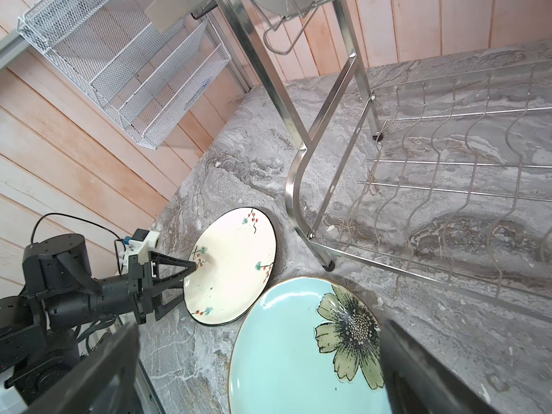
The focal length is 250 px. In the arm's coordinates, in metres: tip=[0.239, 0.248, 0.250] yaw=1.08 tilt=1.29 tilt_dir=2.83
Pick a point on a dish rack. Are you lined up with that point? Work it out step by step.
Dish rack: pixel (296, 190)
Spot straight below the gripper: (390, 408)
Error right in the image ≈ -0.016 m
Error up in the image ≈ 0.166 m
Image right, in the arm's axes = (cos(yaw), sin(yaw)) = (cos(1.08), sin(1.08)) = (0.471, 0.882)
Image up, in the arm's axes = (-sin(yaw), cos(yaw)) = (-0.882, 0.471)
Move = error right × image right + error up × image up = -0.016 × (0.471, 0.882) + 0.166 × (-0.882, 0.471) = (-0.154, 0.064) m
Target = tip + move = (0.239, 0.248) + (-0.154, 0.064) = (0.085, 0.312) m
Length of the move = √((-0.154)² + 0.064²) = 0.167 m
Lined up (within 0.02 m)? 0.167 ≥ 0.02, so no
